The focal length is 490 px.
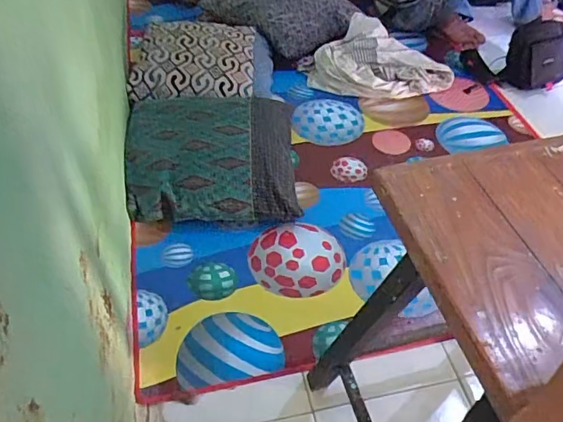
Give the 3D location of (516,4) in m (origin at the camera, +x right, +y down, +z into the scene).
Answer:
(0.854, -0.753, 1.790)

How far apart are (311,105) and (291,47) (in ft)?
0.913

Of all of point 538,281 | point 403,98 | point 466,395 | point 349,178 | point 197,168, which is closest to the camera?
point 538,281

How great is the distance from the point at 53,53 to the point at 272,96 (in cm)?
65.0

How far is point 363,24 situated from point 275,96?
41.3cm

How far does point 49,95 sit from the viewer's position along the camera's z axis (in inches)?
46.66

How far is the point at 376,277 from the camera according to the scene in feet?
3.608

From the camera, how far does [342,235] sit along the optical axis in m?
1.192

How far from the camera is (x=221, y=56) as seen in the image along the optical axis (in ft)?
4.890

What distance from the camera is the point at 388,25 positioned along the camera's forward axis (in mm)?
1768

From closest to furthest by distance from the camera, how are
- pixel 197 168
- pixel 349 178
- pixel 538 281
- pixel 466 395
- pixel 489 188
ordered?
pixel 538 281, pixel 489 188, pixel 466 395, pixel 197 168, pixel 349 178

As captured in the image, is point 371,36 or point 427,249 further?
point 371,36

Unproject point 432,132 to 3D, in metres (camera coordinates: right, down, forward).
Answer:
(0.445, -0.231, 1.454)

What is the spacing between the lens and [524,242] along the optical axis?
504 mm

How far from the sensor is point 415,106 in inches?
60.02

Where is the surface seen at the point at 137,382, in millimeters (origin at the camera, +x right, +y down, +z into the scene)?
(-268, 318, 914)

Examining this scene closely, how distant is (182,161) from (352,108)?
592mm

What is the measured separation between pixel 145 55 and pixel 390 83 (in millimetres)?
780

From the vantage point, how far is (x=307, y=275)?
1112 millimetres

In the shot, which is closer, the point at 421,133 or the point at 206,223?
the point at 206,223

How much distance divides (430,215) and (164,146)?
86.0 cm

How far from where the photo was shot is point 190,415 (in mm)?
912

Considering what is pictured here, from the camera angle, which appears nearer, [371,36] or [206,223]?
[206,223]
